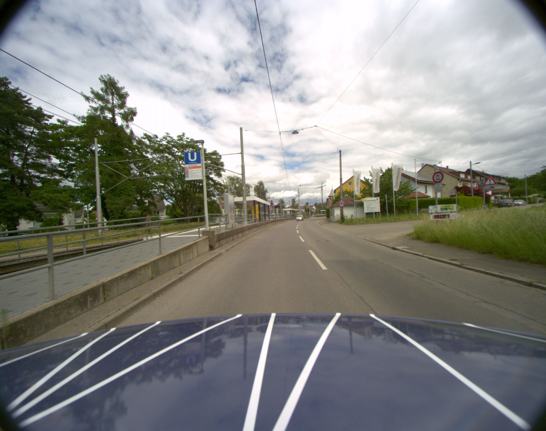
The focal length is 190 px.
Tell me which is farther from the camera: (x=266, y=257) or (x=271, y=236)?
(x=271, y=236)

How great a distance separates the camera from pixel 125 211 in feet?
68.6

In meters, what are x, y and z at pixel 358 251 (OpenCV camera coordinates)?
(3.73, 1.49, 8.44)

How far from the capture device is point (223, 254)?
319 inches

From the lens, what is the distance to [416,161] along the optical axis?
2275 cm

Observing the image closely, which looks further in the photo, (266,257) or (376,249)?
(376,249)

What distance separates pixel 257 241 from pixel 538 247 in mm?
11330

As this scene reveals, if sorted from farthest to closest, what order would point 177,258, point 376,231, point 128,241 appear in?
point 128,241
point 376,231
point 177,258

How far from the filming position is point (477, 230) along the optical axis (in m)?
6.80

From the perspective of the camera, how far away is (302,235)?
51.7ft

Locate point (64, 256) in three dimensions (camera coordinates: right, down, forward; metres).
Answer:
(-11.58, 2.17, 10.61)

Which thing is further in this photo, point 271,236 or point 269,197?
point 269,197

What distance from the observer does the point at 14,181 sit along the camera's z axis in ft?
67.9

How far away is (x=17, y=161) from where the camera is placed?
22.8m

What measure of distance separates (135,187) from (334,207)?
97.1 feet

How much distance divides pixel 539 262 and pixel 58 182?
1435 inches

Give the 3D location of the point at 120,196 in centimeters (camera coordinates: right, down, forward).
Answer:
(-1750, -237, 2180)

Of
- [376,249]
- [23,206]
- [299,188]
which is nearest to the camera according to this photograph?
[376,249]

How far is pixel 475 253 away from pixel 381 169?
21.3 meters

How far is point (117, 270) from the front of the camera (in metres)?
4.30

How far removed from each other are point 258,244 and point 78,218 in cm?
7923

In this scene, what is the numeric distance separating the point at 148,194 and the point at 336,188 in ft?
152

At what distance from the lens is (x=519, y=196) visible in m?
51.5
